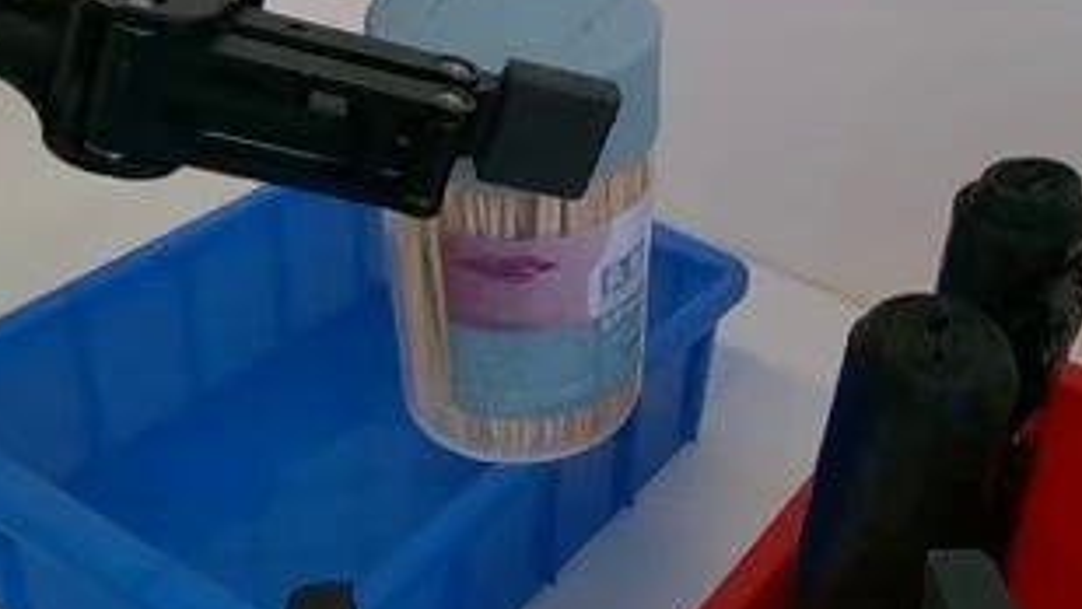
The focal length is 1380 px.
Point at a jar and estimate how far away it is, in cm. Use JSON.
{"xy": [519, 292], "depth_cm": 23.2}
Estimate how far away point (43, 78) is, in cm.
18.5
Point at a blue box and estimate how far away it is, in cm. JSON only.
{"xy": [176, 442], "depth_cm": 49.9}
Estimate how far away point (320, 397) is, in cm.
52.8
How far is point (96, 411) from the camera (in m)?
0.474
